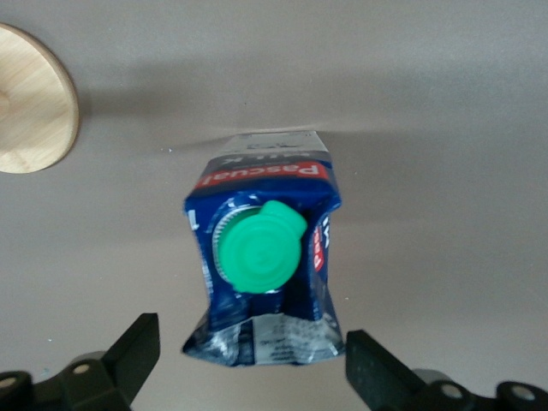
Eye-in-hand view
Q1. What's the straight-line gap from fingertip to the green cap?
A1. 2.7 inches.

